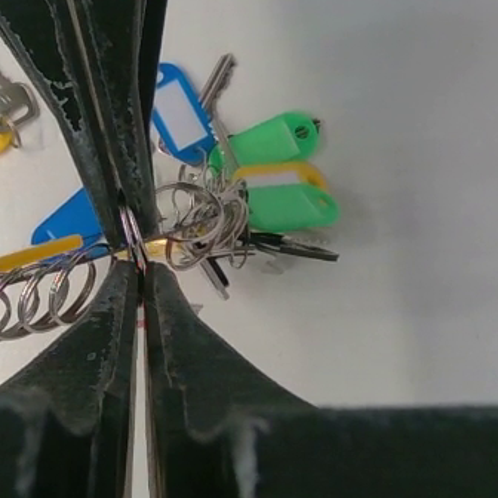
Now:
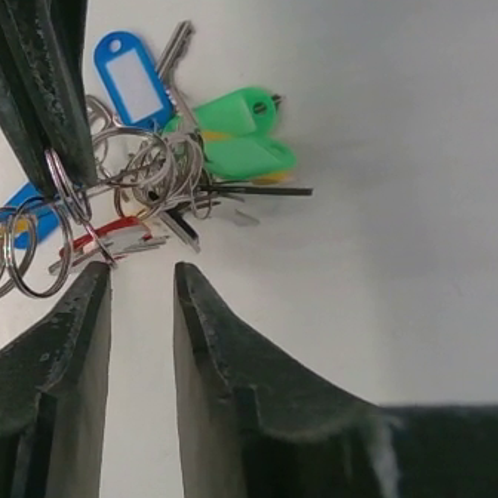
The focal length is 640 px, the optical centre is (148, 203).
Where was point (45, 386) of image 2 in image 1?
on the gripper
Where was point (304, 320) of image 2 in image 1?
[325, 356]
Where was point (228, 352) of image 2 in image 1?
on the gripper
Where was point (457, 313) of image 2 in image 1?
[473, 356]
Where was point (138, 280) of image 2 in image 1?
hidden
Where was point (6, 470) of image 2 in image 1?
on the gripper
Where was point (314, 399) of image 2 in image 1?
on the gripper
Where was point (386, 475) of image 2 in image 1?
on the gripper
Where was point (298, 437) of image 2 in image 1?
on the gripper
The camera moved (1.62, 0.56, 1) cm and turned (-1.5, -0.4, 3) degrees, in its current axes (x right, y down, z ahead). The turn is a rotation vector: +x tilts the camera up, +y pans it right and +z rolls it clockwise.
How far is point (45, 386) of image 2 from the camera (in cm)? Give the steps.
In image 1: it moves with the camera, so can't triangulate
Depth by eye: about 8.2 cm
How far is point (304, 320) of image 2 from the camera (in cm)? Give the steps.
In image 1: (325, 356)
Lens distortion: small
Corrected for the turn = (325, 356) rotated by (1.5, 0.4, -3) degrees = (336, 329)
Disparity in x = 336 - 304 = 32 px
Pixels from centre = 336 - 148 = 188 px
Depth = (focal length * move right - pixels from centre * move ahead) / disparity = (640 * 1.62 - 188 * 1) / 32 = (1036.8 - 188) / 32 = 848.8 / 32 = 26.5 cm
